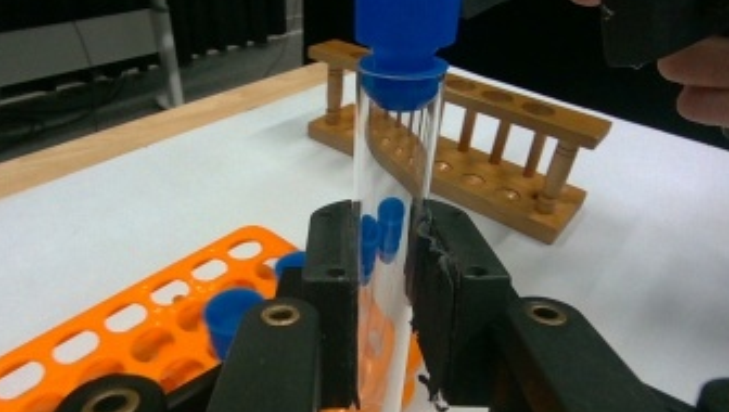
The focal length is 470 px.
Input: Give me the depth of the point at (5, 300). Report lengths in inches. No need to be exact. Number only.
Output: 10
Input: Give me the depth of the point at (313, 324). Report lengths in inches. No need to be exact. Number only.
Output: 3
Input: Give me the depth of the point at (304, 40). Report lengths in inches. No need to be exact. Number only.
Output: 62
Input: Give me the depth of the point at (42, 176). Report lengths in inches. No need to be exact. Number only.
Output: 16
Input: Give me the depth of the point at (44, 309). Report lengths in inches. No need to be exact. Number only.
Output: 10
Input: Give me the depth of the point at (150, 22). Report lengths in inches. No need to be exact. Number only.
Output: 66
